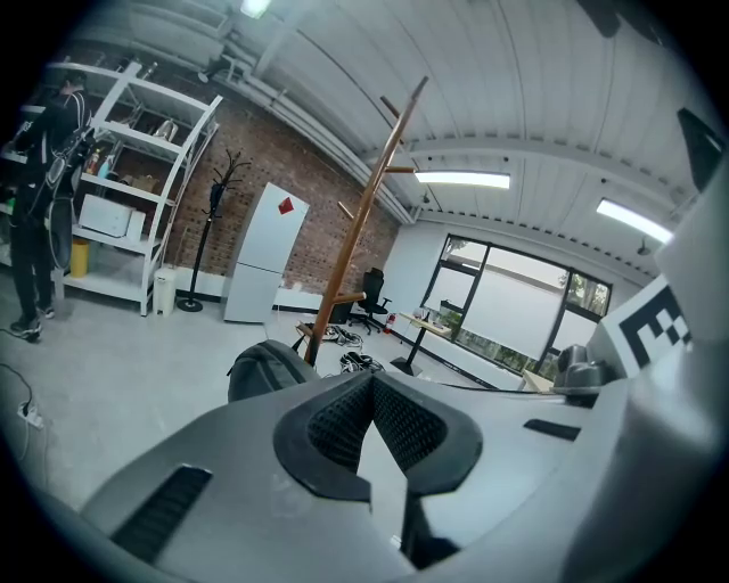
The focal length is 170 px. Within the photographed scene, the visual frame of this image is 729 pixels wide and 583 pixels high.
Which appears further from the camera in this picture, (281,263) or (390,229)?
(390,229)

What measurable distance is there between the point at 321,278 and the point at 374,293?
1.062 meters

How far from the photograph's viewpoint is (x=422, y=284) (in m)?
3.518

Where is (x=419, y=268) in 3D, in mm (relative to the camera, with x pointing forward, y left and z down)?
(3592, -1108, -506)

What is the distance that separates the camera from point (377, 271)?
11.036 ft

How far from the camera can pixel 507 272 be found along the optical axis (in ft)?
8.836

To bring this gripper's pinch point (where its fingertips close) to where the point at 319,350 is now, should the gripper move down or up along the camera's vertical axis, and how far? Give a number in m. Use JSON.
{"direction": "down", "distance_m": 0.607}

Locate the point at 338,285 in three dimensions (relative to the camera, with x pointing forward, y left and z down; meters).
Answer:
(0.413, 0.071, -0.015)

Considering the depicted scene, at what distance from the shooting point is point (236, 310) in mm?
1504

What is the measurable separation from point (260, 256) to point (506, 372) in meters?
3.857

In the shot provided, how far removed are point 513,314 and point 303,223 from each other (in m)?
3.803

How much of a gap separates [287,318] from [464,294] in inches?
123.94

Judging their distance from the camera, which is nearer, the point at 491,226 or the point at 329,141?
the point at 329,141

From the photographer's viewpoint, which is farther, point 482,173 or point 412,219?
point 412,219

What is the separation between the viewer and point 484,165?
1604 mm

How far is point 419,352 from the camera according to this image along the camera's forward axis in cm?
307.1

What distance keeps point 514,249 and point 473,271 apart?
0.913 meters

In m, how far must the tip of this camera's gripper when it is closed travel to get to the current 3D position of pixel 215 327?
1.932

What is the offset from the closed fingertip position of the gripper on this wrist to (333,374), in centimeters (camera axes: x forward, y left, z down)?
(141.1, 33.9, 73.0)

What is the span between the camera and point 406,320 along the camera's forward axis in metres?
3.487

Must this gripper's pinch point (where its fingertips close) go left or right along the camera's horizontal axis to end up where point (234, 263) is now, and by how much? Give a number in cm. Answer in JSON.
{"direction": "left", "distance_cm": 137.1}

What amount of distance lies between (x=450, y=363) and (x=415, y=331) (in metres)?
0.907

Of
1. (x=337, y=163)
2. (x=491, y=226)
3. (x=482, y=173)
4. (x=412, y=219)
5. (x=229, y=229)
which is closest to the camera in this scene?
(x=482, y=173)

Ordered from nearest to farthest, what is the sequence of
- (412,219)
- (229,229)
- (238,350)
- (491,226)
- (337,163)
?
(238,350) → (229,229) → (337,163) → (491,226) → (412,219)

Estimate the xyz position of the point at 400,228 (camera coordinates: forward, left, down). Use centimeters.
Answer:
(397.4, -77.7, -153.3)

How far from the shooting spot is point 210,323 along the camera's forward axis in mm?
1316

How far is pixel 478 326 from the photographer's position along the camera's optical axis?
9.387 feet
